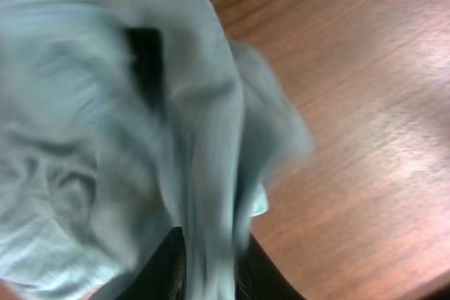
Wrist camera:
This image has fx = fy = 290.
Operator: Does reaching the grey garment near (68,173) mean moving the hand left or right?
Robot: left
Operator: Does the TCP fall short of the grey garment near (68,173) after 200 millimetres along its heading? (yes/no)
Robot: no
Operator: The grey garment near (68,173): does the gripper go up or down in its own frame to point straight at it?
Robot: down
